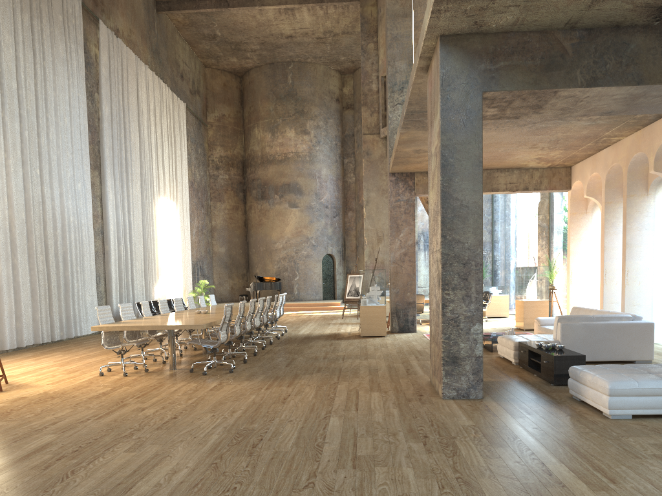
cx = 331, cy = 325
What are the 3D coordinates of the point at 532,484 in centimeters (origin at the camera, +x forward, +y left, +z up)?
(363, -129, -102)

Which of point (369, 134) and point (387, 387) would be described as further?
point (369, 134)

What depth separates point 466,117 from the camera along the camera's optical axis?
19.6ft

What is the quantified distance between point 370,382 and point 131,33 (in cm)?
1649

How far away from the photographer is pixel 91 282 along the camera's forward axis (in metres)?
15.0

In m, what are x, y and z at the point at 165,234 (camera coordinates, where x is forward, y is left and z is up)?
(20.59, 6.01, 3.29)

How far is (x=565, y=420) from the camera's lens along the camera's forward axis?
17.1 ft

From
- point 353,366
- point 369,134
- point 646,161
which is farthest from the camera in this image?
point 369,134

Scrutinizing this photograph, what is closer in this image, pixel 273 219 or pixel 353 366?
pixel 353 366

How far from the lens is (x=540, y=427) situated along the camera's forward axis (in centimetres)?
499

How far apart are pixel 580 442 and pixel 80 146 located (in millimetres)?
14117

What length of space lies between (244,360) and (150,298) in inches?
410

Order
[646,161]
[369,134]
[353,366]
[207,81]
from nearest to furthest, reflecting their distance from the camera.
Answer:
[353,366], [646,161], [369,134], [207,81]

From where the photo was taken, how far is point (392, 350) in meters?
10.6

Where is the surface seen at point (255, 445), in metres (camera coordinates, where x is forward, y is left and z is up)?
(4.64, 0.62, -0.99)

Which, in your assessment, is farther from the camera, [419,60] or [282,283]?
[282,283]

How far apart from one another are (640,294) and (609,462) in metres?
7.90

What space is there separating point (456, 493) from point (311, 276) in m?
24.2

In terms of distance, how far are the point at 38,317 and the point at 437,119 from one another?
32.8 ft

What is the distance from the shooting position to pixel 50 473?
4055 mm

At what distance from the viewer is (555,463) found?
4.03 meters

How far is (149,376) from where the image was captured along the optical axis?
8246 millimetres

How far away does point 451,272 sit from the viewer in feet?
20.0
